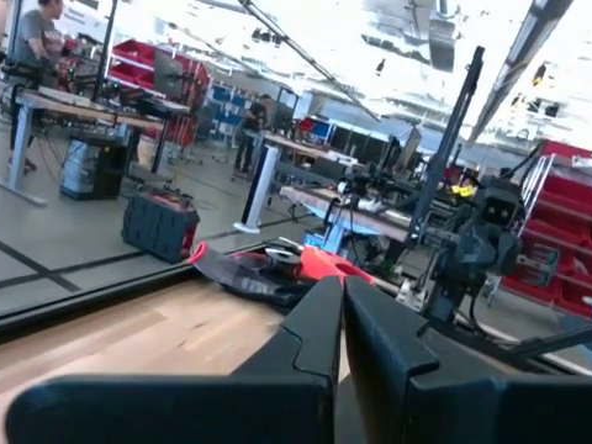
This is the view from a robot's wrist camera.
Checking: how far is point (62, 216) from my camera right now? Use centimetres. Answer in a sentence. From the lens, point (62, 216) is about 309.8cm away.
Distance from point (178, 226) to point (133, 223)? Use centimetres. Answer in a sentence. Going straight from point (133, 223) to point (178, 226) covers 37.6cm.
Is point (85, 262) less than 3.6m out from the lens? Yep.
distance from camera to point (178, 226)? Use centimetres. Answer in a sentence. In camera coordinates, point (178, 226) has a depth of 289.7cm.
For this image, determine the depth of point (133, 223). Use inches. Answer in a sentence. From the lens, point (133, 223) is about 118.1in away.
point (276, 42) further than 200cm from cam Yep.
